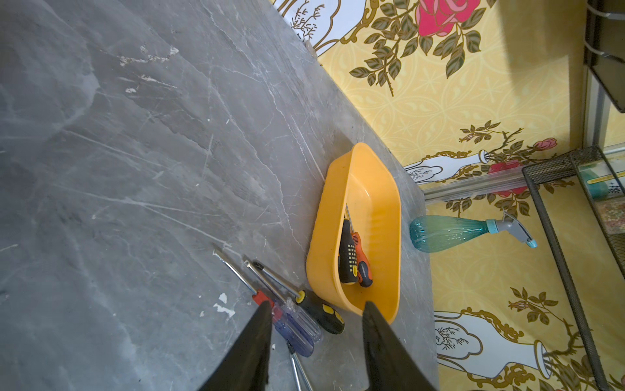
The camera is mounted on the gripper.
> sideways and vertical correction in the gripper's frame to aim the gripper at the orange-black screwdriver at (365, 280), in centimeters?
Right: 8 cm / down: 20 cm
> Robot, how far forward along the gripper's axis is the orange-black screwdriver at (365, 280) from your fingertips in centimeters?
Approx. 19 cm
